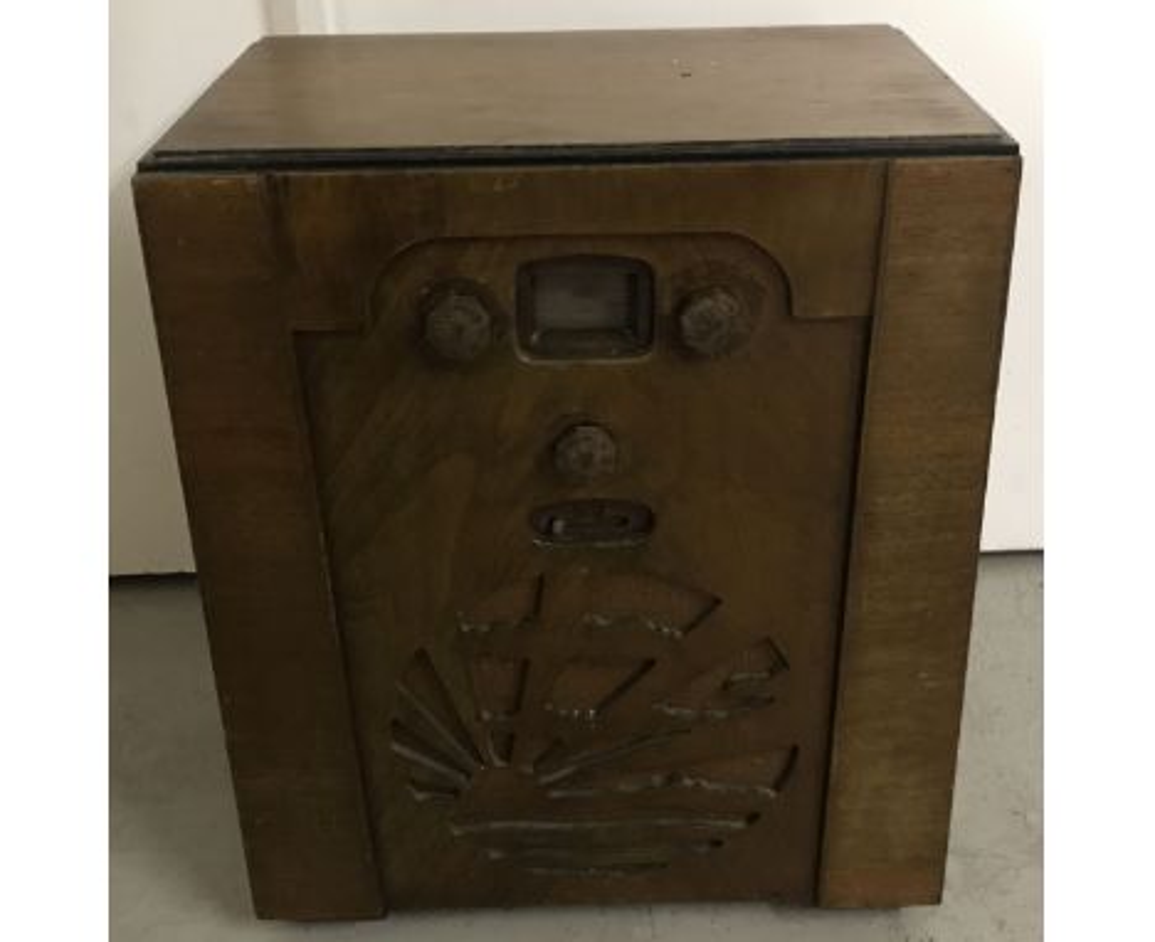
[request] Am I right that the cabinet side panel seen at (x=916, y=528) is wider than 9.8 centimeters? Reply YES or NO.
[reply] NO.
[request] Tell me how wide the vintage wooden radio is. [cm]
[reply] roughly 42.4 centimeters
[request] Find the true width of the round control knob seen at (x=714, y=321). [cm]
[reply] Around 3.6 centimeters across.
